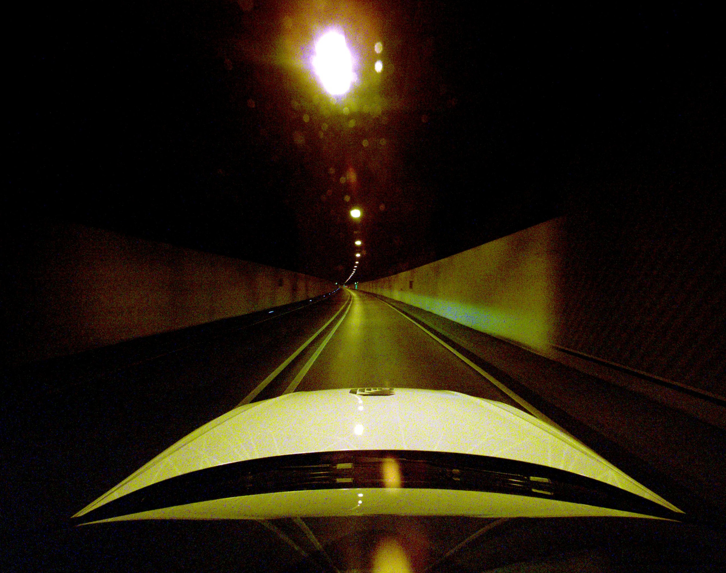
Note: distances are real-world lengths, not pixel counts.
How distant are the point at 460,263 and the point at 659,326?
704 centimetres

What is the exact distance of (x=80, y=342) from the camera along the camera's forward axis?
5842 millimetres

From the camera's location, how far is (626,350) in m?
3.50

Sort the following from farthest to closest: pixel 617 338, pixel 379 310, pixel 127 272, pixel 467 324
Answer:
pixel 379 310
pixel 467 324
pixel 127 272
pixel 617 338

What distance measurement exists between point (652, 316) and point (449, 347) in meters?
3.88

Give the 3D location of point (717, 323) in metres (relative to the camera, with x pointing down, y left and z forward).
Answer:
(0.36, -3.31, 2.58)

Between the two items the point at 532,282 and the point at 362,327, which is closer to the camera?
the point at 532,282

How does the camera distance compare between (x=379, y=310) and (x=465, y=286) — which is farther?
(x=379, y=310)

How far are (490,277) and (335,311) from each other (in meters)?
10.8

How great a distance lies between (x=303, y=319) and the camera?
12337 mm

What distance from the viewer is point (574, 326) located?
14.4 ft

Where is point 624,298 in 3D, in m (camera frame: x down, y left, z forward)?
(0.18, -3.34, 3.54)

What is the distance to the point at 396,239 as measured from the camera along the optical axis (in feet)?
65.1

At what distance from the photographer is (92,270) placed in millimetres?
6028

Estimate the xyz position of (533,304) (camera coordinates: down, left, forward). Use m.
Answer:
(0.40, -3.40, 5.60)

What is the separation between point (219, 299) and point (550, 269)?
11.6 meters

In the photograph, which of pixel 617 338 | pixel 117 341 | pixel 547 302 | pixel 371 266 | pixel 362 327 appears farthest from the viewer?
pixel 371 266

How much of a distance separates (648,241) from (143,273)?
10.4 metres

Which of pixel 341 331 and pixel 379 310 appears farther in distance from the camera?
pixel 379 310

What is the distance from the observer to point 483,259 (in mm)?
8057

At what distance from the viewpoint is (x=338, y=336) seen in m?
8.25

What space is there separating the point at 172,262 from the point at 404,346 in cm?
763

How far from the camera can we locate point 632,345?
11.2 feet
